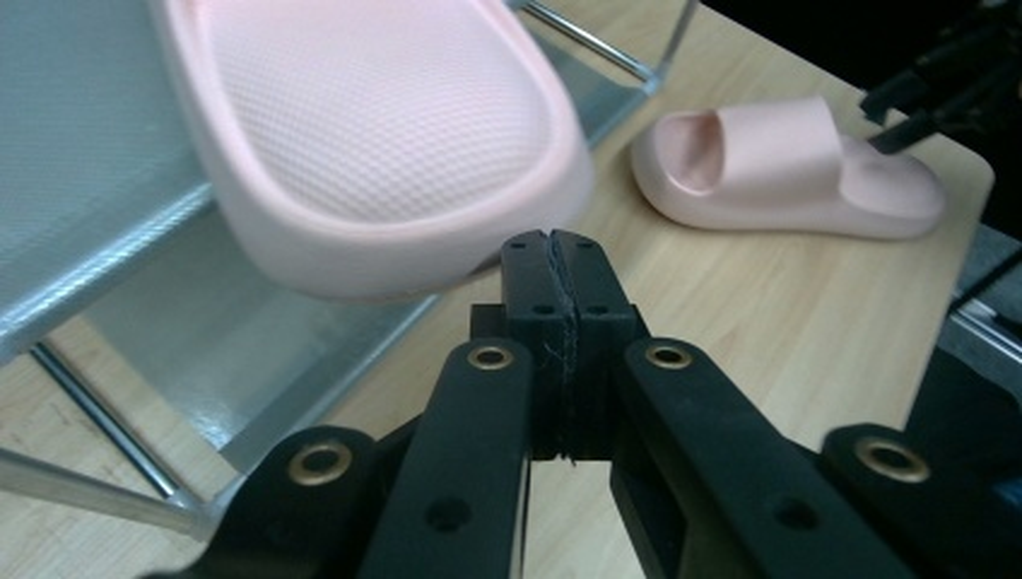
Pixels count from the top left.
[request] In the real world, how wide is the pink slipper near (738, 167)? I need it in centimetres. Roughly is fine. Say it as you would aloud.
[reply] nine centimetres
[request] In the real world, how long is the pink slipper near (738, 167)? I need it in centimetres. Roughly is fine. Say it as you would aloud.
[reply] twenty-five centimetres
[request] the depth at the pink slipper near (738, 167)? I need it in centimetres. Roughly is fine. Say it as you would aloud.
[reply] thirty-six centimetres
